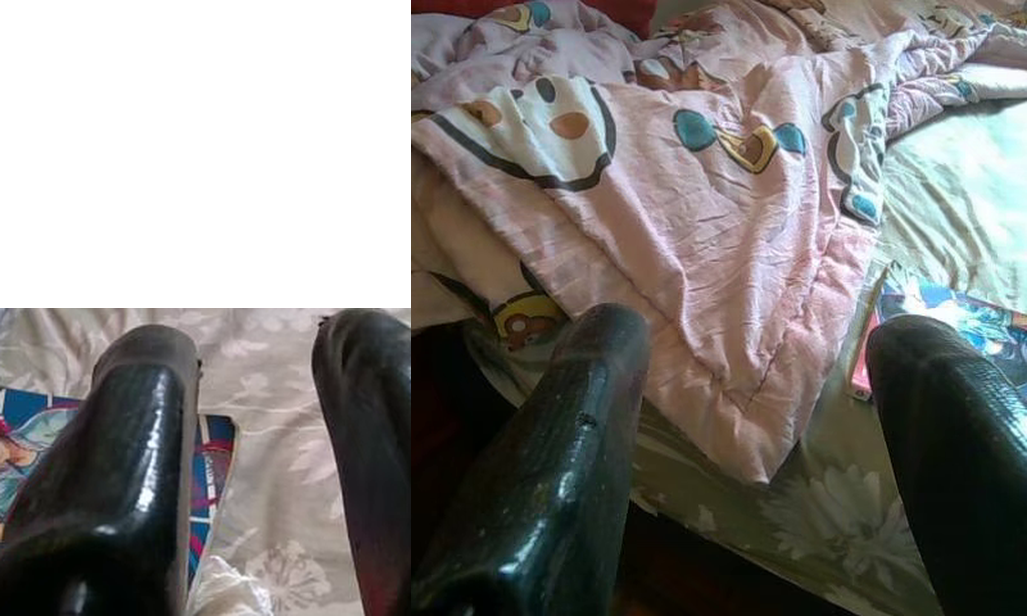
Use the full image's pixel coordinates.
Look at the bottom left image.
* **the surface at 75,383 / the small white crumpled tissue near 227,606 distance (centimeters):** 22.0
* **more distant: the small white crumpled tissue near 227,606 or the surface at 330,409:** small white crumpled tissue near 227,606
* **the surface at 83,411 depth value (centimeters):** 7.7
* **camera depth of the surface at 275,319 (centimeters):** 50.8
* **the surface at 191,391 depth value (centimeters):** 8.1
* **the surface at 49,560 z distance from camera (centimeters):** 6.8
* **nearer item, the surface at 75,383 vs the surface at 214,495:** surface at 214,495
